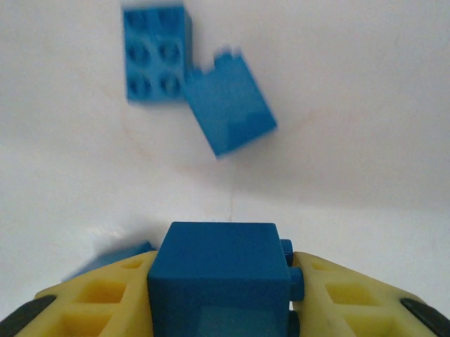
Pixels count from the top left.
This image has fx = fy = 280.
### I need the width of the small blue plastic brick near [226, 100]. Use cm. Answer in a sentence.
The small blue plastic brick near [226, 100] measures 3.1 cm across.

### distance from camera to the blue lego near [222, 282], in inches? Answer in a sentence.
From the lens, the blue lego near [222, 282] is about 2.9 in away.

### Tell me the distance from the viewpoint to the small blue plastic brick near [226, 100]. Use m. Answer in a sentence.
In camera coordinates, the small blue plastic brick near [226, 100] has a depth of 0.124 m.

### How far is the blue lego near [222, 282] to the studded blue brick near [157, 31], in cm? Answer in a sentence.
The distance of the blue lego near [222, 282] from the studded blue brick near [157, 31] is about 12.2 cm.

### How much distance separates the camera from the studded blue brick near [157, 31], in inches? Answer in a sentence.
The camera sees the studded blue brick near [157, 31] at a depth of 5.4 in.

